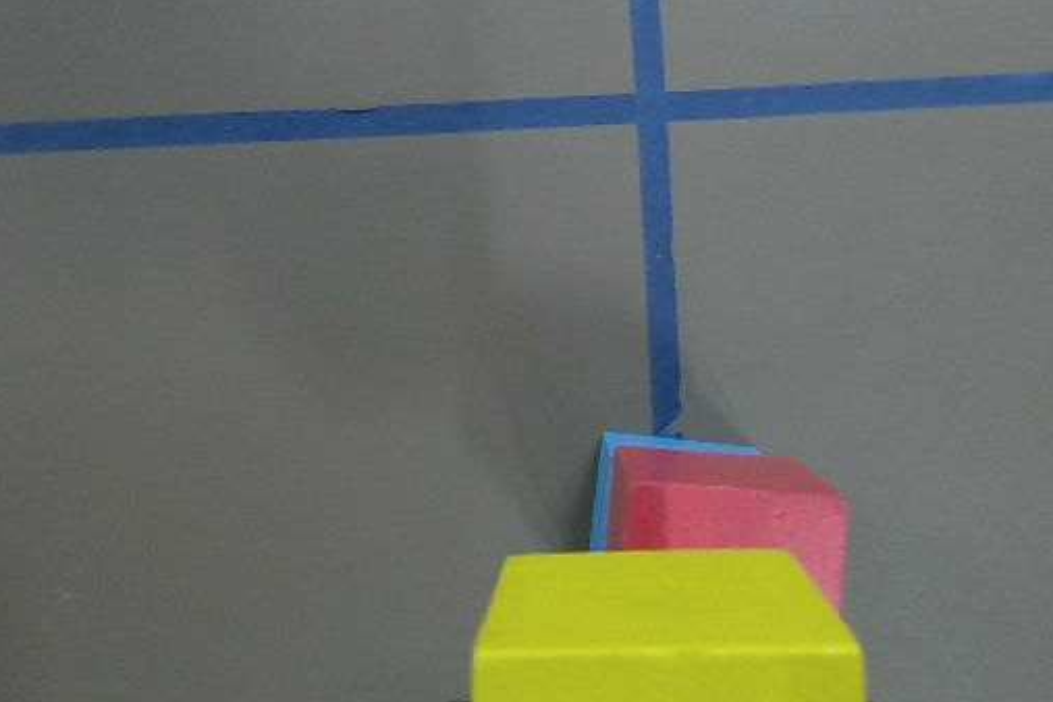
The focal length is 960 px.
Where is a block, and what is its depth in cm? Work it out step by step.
Position in the image: (646, 634)
Opposite edges: (478, 636), (852, 636)
Span in pixels = 852 − 478 = 374 px
Real span ≈ 5.2 cm
Depth = focal length × real span / span in pixels = 960 × 5.2 / 374 = 13.3 cm
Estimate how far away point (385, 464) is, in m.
0.31
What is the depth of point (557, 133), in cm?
31.3
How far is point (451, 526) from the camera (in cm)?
30.7
